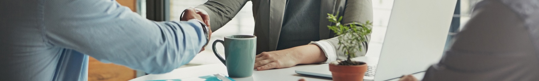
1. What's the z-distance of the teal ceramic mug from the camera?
99.0 centimeters.
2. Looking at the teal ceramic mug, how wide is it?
9.5 centimeters.
